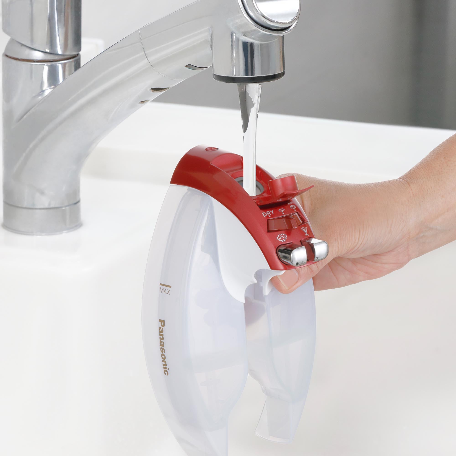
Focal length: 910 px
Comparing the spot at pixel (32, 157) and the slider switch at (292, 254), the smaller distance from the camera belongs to the slider switch at (292, 254).
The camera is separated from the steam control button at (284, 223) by 59.9 centimeters.
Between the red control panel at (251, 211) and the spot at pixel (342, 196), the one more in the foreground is the red control panel at (251, 211).
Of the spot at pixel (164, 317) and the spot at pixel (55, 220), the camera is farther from the spot at pixel (55, 220).
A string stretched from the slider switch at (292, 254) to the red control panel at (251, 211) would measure 4.4 centimeters.
